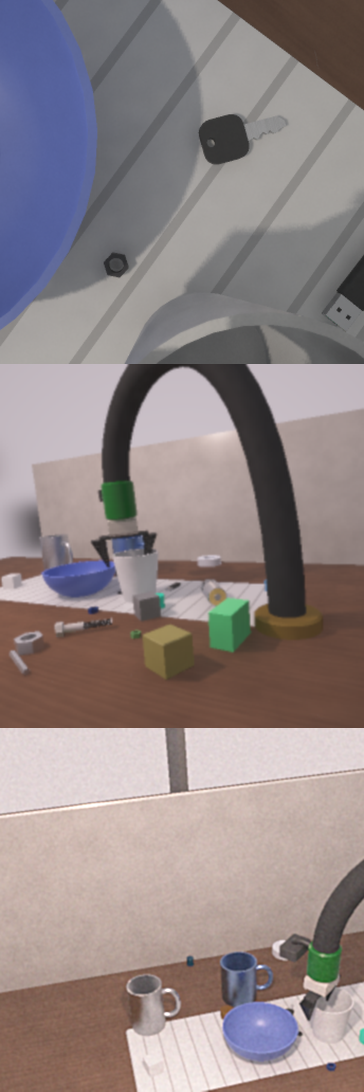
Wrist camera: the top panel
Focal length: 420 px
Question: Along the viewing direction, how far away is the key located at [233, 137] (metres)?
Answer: 0.191 metres

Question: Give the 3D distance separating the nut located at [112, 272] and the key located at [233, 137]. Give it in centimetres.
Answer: 7.9 centimetres

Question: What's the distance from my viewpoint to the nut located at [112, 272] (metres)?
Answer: 0.179 metres

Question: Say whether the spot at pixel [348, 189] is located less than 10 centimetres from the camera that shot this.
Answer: no

